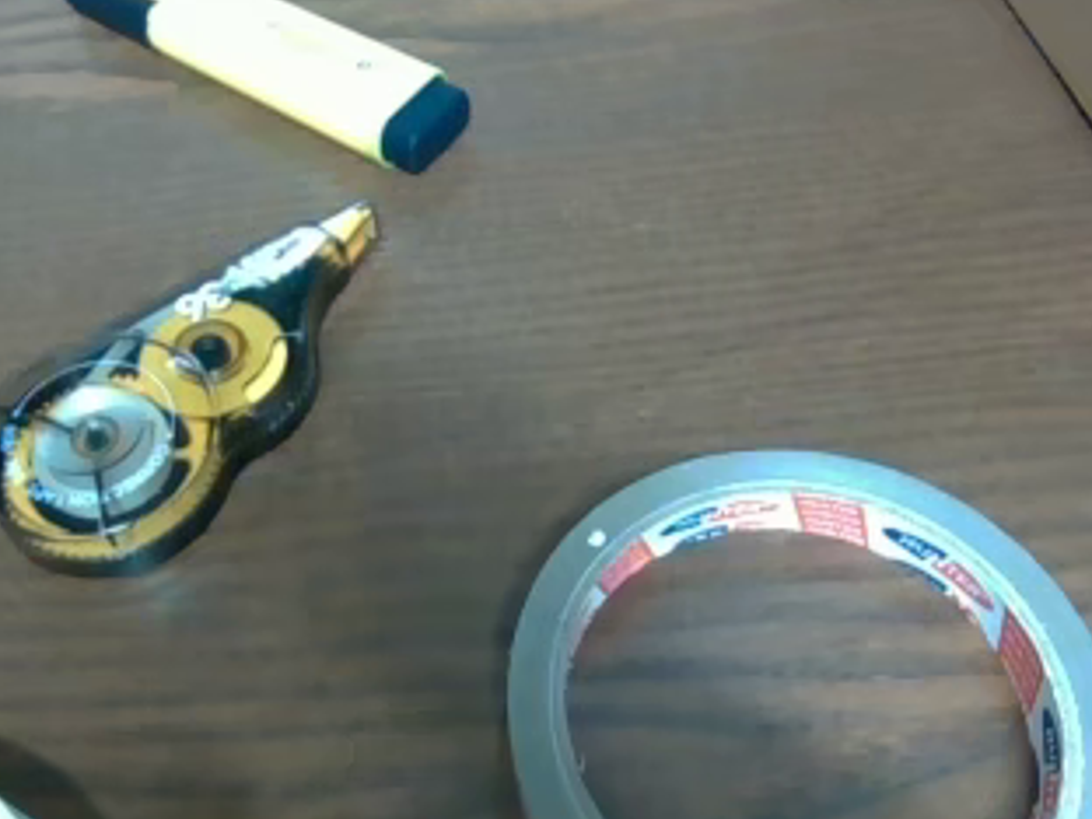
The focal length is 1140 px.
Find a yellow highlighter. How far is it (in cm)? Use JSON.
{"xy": [330, 78], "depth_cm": 25.8}
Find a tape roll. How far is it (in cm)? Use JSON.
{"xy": [806, 491], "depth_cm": 20.0}
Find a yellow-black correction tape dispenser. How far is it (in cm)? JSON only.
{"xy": [120, 432], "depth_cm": 21.5}
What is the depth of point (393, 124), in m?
0.251
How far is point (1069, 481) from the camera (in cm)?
20.6
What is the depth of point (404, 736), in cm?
19.3
